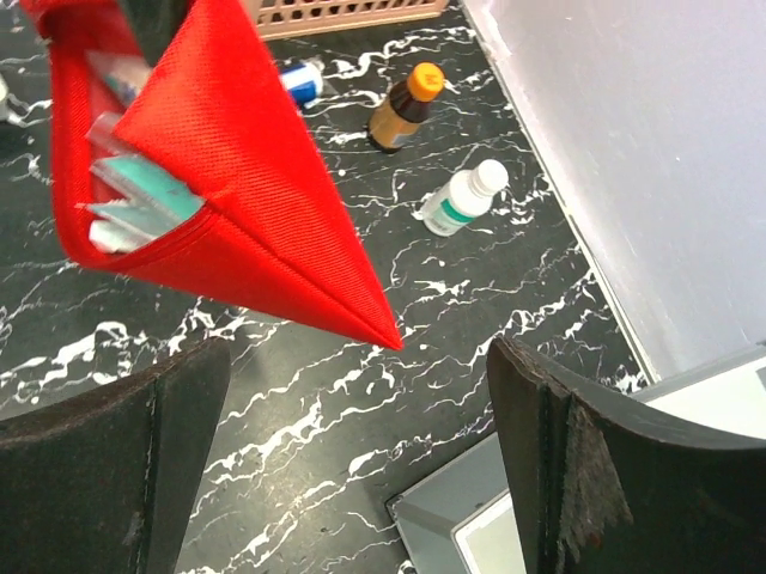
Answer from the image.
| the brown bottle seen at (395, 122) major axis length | 0.10 metres. |
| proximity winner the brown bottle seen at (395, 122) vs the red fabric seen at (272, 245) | The red fabric. |
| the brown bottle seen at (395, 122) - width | 0.04 metres. |
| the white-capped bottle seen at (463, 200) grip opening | 0.04 metres. |
